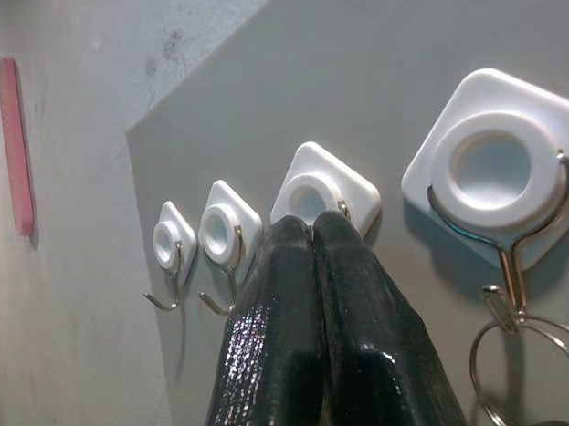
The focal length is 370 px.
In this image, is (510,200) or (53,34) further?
(53,34)

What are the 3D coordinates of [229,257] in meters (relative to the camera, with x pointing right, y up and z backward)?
(-0.026, -0.021, -0.175)

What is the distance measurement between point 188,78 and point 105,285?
0.742ft

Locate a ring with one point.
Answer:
(519,359)

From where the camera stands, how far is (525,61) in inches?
3.48

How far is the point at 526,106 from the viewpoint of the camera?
8.7cm

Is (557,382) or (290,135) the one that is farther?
(290,135)

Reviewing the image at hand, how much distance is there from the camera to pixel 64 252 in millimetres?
443

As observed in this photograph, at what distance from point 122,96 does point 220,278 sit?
0.174 meters

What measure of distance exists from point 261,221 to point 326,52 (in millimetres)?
74

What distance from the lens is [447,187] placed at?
97 millimetres

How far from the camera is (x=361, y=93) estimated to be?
12.1 centimetres

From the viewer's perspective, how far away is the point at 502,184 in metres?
0.088

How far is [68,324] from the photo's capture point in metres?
0.451

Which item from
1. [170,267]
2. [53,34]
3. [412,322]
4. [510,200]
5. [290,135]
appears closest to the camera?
[412,322]

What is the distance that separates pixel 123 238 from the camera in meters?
0.293

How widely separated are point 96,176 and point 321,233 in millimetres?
302

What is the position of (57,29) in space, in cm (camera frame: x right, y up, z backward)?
(-23.7, 19.2, -38.2)
